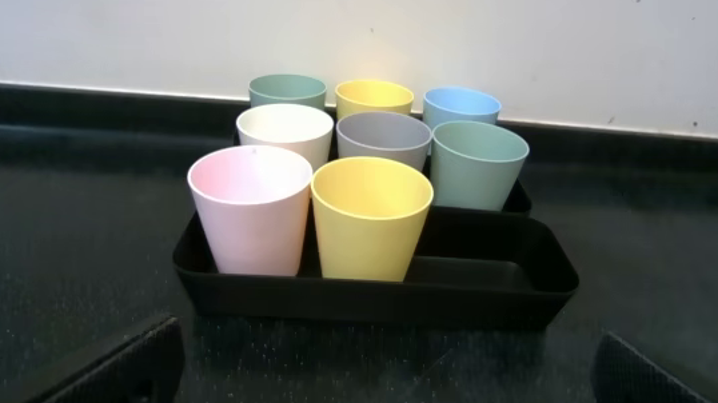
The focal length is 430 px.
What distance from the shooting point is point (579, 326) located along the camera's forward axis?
29.7 cm

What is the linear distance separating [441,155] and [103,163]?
342mm

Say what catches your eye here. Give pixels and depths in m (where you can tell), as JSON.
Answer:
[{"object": "yellow cup", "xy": [371, 215]}, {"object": "pink cup", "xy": [251, 207], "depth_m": 0.243}]

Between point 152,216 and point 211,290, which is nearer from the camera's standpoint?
point 211,290

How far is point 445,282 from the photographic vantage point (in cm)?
32.5

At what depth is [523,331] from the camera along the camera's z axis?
287mm

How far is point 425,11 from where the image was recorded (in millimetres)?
436

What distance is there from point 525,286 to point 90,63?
1.614ft

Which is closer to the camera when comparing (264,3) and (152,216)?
(152,216)

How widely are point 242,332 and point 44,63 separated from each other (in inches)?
16.07

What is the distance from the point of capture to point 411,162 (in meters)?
0.329

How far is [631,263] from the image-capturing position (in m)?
0.363

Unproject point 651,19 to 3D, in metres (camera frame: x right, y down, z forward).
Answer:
(0.298, -0.185, 0.437)

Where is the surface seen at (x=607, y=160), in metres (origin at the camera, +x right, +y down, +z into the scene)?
(0.291, -0.047, 0.499)

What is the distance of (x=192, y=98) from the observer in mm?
483

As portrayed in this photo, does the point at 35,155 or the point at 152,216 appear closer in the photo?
the point at 152,216

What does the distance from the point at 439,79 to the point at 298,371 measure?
34.1 centimetres

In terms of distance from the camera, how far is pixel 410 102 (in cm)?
40.9
